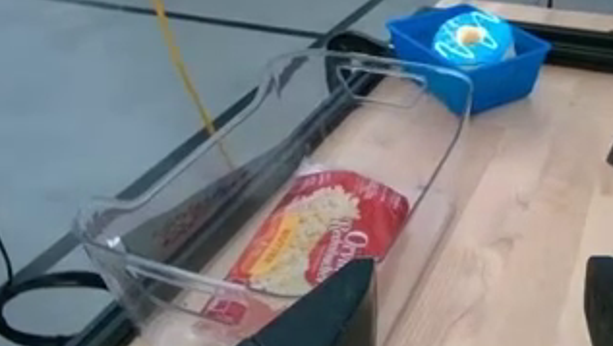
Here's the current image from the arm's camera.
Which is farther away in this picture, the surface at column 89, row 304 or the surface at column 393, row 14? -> surface at column 393, row 14
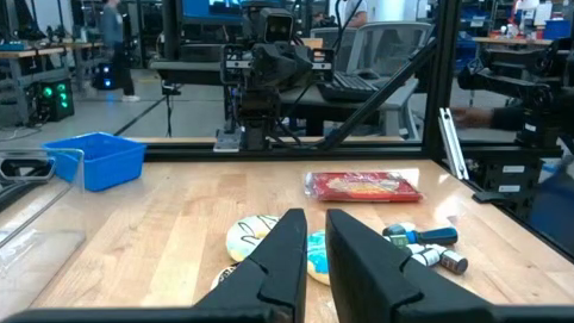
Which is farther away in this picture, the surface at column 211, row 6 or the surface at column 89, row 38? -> surface at column 89, row 38
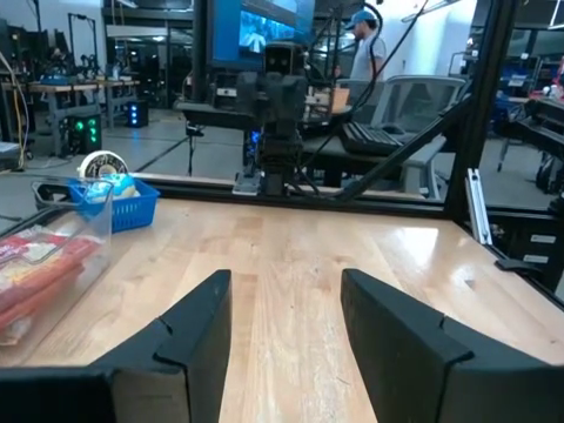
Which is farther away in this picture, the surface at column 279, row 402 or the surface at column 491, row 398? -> surface at column 279, row 402
